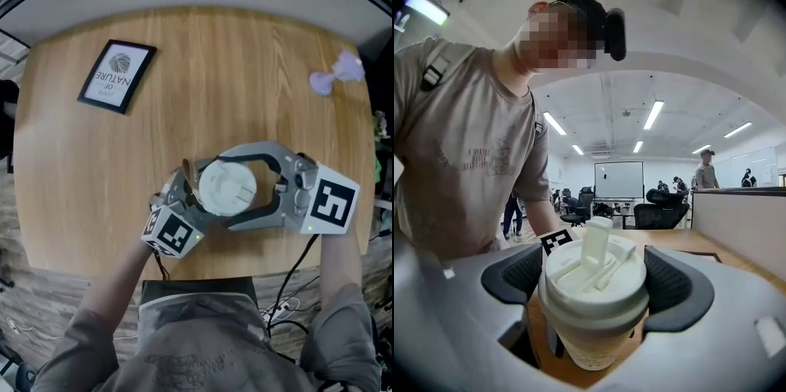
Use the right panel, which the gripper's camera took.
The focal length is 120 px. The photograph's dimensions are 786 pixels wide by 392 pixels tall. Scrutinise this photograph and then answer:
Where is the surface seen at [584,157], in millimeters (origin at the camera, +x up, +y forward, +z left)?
(2054, 5907, 270)

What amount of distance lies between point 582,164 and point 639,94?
163.51 inches

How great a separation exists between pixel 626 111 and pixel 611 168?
147.0cm

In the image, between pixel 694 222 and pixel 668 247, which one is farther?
pixel 694 222

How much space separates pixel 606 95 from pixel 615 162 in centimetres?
179.6

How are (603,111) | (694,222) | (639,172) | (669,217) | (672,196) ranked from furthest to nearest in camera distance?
(603,111), (639,172), (669,217), (672,196), (694,222)

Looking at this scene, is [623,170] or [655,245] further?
[623,170]

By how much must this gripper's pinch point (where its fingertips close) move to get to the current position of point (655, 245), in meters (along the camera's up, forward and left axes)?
(-0.182, 0.358, -0.304)

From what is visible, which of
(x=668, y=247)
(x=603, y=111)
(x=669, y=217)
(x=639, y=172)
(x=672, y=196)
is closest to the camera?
(x=668, y=247)

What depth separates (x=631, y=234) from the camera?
24.57 inches

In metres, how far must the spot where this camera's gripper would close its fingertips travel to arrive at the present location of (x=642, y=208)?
0.920

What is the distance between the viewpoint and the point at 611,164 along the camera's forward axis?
2.824m

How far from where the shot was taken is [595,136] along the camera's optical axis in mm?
4743

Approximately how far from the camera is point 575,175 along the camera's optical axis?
19.907ft

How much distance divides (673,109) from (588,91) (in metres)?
2.778

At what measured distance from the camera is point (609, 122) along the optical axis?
362.6 centimetres

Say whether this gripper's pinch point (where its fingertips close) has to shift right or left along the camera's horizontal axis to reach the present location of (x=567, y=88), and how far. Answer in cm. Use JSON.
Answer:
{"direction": "left", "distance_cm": 57.0}

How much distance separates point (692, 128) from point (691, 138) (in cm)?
92.4

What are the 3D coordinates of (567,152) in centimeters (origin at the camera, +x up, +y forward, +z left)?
(241.3, 601.2, 124.9)

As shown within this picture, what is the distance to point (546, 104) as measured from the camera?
266.4cm

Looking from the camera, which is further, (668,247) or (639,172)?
(639,172)

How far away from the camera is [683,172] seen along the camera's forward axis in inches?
192.03

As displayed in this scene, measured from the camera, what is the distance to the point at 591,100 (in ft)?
8.446

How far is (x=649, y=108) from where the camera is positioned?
2.883 metres

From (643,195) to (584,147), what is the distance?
172.72 inches

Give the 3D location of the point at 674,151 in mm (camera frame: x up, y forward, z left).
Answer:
(2338, 4974, -4454)

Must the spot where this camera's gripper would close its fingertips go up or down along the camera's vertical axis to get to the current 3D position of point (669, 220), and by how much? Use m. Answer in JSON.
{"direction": "down", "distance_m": 0.178}
